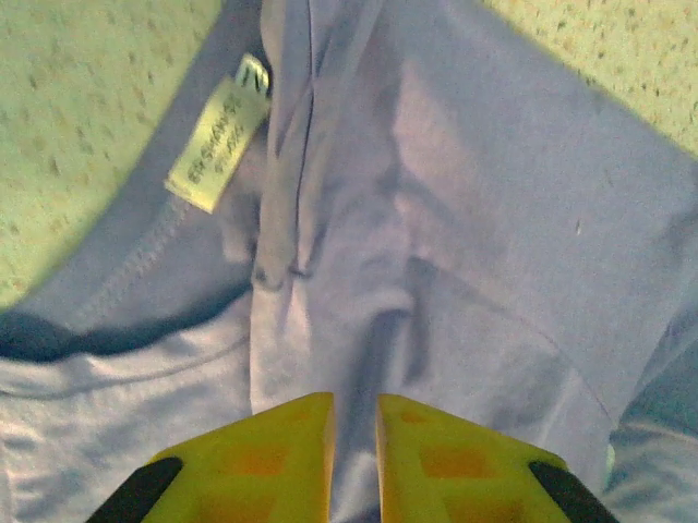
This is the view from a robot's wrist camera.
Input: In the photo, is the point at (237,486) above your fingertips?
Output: No.
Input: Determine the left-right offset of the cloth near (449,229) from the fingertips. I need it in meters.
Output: Roughly 0.03 meters right for the cloth near (449,229).
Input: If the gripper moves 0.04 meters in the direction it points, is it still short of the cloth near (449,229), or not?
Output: yes
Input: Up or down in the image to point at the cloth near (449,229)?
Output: Go up to aim at the cloth near (449,229).
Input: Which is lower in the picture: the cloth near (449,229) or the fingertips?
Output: The fingertips are lower in the picture.
